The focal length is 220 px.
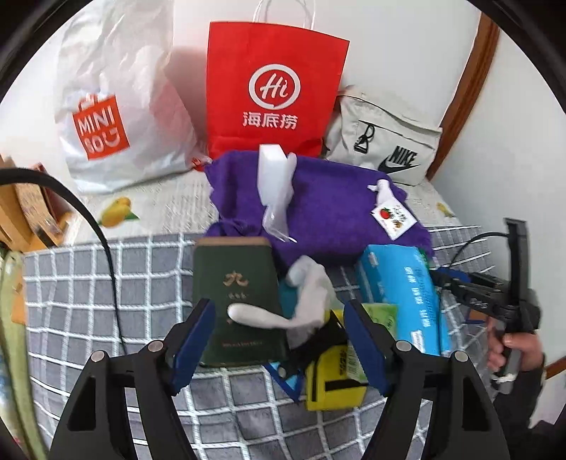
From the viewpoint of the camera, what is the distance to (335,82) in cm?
29.2

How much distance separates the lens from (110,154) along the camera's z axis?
228 mm

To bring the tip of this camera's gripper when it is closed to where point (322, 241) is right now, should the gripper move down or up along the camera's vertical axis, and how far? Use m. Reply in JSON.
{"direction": "up", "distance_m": 0.041}

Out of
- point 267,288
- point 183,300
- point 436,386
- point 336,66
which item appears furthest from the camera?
point 336,66

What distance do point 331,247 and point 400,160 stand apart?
0.321m

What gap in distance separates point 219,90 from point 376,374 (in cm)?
39.7

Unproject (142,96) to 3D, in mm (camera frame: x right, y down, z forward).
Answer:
(-176, -194, 191)

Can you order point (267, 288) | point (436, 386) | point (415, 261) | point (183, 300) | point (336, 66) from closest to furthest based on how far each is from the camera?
1. point (436, 386)
2. point (267, 288)
3. point (183, 300)
4. point (415, 261)
5. point (336, 66)

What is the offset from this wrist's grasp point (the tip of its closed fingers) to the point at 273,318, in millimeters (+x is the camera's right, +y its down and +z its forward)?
(-3, 20, 27)

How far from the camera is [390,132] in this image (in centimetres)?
36.8

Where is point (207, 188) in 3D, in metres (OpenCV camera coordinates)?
(-0.120, -0.097, 0.344)

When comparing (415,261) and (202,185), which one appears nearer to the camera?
(415,261)

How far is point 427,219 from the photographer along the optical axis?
413mm

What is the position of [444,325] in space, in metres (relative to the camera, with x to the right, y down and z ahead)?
(0.200, 0.096, 0.191)

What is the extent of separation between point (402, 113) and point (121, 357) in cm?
58.3

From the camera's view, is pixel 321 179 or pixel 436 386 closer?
pixel 436 386

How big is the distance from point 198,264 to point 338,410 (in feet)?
0.687

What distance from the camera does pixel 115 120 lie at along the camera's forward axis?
7.60 inches

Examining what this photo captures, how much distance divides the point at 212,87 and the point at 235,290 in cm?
32.1

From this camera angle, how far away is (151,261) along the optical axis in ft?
0.765

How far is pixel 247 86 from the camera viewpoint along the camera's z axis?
283mm

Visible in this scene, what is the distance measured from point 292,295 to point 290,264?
0.124 feet

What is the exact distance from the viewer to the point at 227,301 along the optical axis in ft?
0.569

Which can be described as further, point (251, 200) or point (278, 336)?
point (251, 200)

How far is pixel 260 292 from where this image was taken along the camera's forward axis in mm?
185

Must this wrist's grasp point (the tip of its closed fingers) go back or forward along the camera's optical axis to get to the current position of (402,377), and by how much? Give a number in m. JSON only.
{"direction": "back", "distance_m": 0.077}

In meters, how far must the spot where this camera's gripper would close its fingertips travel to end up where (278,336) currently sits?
0.053
